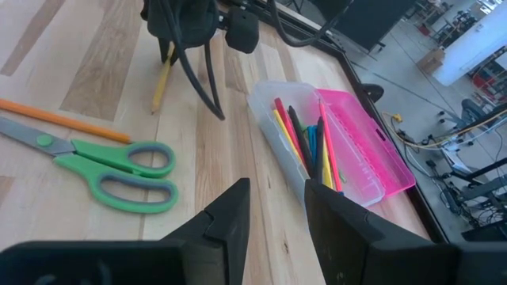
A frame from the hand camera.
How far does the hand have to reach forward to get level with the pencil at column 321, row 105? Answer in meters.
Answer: roughly 0.321 meters
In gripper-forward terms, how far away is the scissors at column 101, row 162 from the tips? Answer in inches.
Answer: roughly 4.4 inches
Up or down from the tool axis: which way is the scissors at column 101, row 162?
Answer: down
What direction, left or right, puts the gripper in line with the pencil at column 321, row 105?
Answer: right
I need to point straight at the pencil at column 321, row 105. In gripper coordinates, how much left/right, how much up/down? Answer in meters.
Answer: 0.099 meters to the right; 0.034 meters down
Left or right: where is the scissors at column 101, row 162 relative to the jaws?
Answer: left
